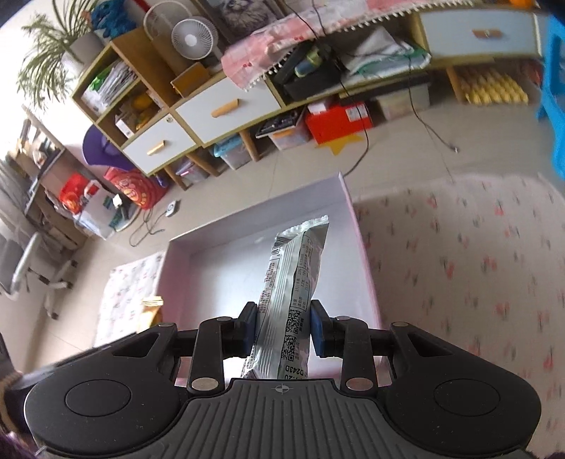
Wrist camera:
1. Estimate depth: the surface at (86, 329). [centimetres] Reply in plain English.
Depth: 114.7 cm.
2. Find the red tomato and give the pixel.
This photo doesn't show any red tomato.
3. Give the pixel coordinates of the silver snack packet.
(295, 279)
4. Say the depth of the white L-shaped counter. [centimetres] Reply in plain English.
The camera can't see the white L-shaped counter from here.
